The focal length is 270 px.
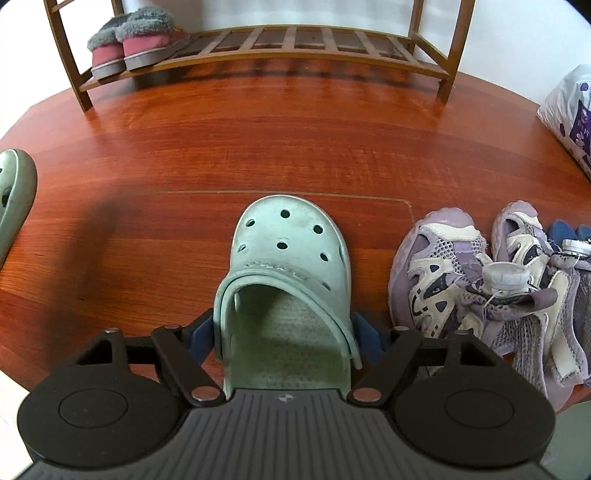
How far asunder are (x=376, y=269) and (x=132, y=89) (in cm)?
54.1

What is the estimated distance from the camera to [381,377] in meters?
0.062

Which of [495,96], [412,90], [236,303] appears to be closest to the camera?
[236,303]

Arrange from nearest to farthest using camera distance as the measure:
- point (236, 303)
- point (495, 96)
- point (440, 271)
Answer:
point (236, 303) < point (440, 271) < point (495, 96)

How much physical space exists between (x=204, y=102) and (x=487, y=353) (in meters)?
0.419

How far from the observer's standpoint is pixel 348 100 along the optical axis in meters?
0.346

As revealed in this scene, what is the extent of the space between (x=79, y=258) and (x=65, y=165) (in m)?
0.204

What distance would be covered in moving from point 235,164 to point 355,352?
221 mm

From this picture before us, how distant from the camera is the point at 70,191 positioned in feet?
0.867

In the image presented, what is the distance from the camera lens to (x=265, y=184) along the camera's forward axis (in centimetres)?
25.3

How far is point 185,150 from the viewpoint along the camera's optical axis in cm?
28.7

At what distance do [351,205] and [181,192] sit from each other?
161 millimetres

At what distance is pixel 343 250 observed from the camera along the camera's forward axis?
0.524 ft

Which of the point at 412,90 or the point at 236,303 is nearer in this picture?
the point at 236,303

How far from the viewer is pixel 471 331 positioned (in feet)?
0.365

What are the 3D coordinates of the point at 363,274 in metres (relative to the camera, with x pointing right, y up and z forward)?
(0.058, -0.021, 0.203)

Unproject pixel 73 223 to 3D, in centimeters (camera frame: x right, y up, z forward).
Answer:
(-23.5, 2.6, 23.5)

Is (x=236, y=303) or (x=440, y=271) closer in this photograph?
(x=236, y=303)

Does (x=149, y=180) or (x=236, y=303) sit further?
(x=149, y=180)

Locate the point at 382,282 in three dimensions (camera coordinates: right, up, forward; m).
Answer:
(0.072, -0.027, 0.199)

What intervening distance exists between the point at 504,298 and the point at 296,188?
0.194 m

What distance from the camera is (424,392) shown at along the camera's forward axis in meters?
0.054

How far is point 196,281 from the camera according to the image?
20.0cm
